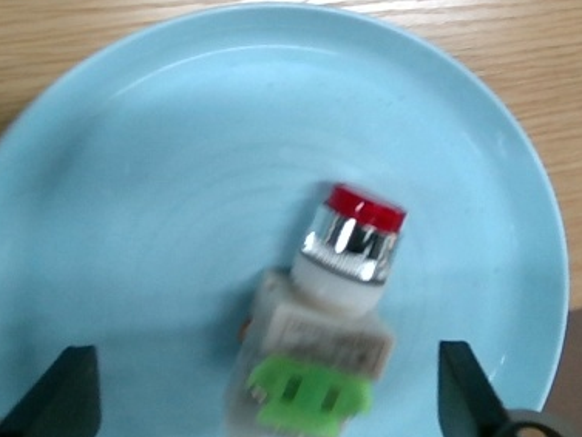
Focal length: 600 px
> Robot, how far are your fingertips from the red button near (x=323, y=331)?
Approximately 0.8in.
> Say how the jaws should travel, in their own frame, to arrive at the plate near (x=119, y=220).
1.8in left, 1.4in up and 0.8in forward.
